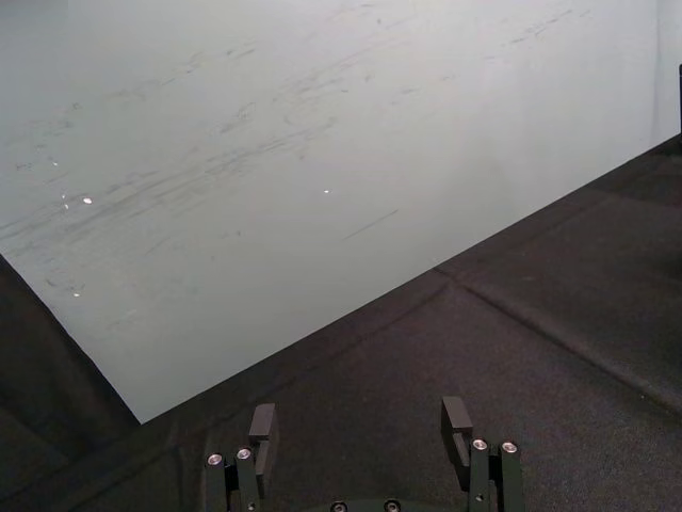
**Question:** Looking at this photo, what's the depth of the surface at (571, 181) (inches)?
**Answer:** Roughly 30.0 inches

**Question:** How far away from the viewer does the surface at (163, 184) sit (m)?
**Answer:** Roughly 0.638 metres

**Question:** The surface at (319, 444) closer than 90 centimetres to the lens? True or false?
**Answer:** True

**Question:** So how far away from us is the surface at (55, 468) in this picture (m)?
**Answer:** Roughly 0.591 metres

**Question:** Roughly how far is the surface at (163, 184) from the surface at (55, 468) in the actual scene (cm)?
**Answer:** Roughly 43.3 centimetres

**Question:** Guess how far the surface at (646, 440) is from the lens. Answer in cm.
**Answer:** Roughly 25.4 centimetres

